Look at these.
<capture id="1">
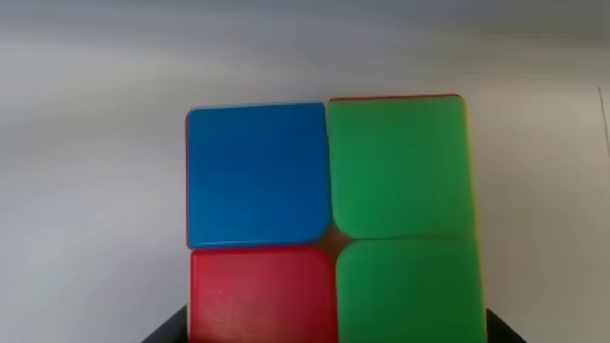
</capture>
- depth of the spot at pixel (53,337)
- 13.2 centimeters.
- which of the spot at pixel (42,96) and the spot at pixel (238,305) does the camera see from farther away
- The spot at pixel (42,96).
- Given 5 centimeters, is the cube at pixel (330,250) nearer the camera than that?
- Nope.
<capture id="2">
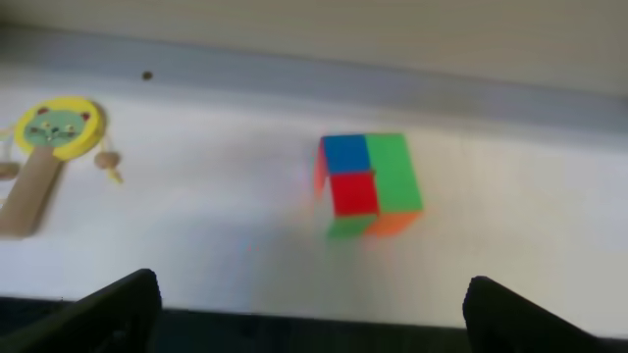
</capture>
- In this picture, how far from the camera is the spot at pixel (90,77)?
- 25.0 centimeters.
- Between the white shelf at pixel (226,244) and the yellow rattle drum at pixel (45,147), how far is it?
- 13.7 centimeters.
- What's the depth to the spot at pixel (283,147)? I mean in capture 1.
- 8.3 centimeters.
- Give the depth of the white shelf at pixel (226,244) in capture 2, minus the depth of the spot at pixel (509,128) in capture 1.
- 4.5 centimeters.
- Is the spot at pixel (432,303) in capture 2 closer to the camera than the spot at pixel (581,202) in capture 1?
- Nope.
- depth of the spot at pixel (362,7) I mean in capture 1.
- 17.8 centimeters.
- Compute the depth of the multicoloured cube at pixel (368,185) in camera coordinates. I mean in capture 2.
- 17.9 centimeters.
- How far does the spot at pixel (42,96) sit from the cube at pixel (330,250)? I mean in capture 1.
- 12.6 centimeters.
